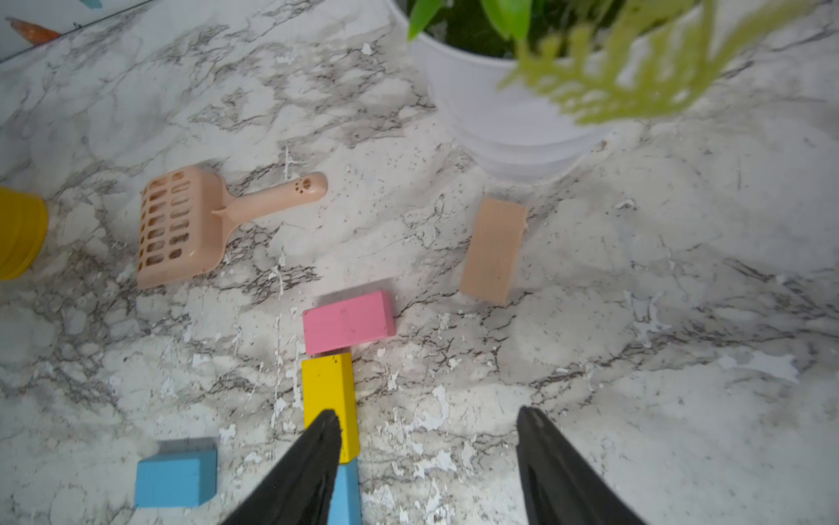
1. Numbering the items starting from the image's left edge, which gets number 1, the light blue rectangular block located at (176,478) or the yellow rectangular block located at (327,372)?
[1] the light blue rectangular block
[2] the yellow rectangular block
1
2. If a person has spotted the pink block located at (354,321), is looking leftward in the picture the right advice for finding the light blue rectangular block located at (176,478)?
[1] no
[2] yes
2
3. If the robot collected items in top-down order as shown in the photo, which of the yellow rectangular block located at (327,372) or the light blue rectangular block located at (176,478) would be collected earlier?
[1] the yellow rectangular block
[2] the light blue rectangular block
1
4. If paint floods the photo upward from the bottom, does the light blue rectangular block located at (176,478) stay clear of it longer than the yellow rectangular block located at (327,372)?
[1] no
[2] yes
1
